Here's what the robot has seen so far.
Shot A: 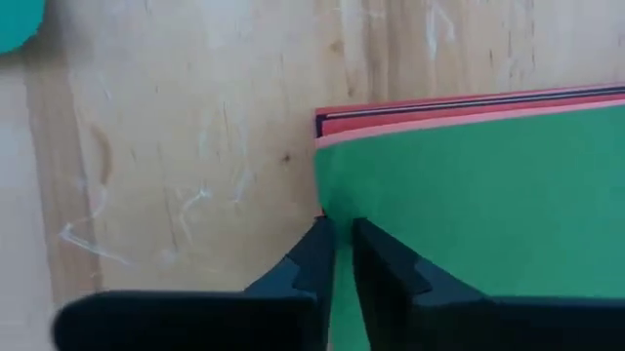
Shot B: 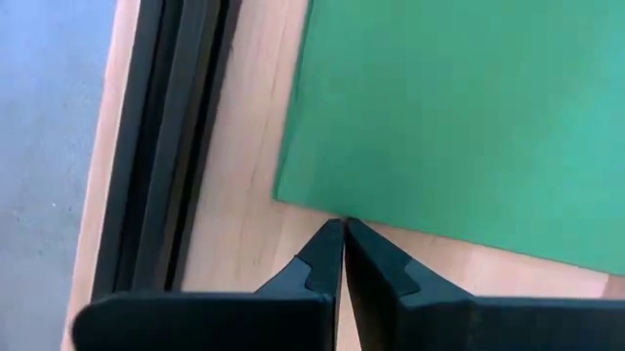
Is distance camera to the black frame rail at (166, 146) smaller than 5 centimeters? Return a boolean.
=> False
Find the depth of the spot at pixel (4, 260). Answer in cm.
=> 72.0
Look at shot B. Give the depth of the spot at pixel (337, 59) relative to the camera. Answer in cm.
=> 9.8
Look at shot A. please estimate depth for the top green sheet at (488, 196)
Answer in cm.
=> 11.0
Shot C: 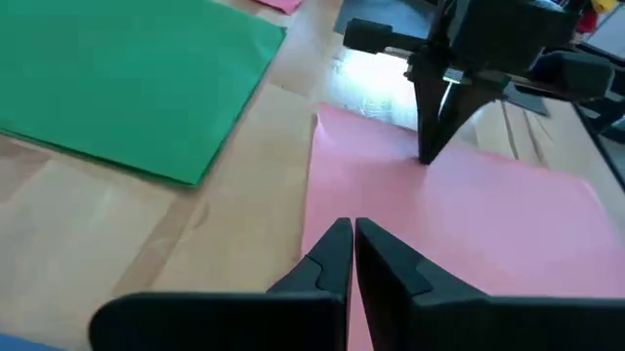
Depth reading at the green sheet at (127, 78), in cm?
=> 23.1
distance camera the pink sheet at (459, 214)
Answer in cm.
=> 24.9
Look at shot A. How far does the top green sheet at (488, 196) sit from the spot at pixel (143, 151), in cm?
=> 11.7
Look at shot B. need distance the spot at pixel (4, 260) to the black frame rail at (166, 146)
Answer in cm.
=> 93.6
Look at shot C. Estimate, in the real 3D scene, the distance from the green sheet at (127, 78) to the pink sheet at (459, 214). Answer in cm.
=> 27.3
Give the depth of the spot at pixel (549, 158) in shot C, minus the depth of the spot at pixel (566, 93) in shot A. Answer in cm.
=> 23.2
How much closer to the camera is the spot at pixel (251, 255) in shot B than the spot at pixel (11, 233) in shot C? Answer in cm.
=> 4.5
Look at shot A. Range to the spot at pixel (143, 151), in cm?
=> 10.0
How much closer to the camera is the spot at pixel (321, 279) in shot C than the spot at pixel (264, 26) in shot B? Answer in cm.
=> 3.4
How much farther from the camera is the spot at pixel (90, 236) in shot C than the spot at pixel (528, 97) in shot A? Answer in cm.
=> 4.9
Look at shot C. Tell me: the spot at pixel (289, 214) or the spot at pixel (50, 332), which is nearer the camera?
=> spot at pixel (50, 332)
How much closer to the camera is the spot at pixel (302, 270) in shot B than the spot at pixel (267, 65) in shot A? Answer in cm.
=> 3.5
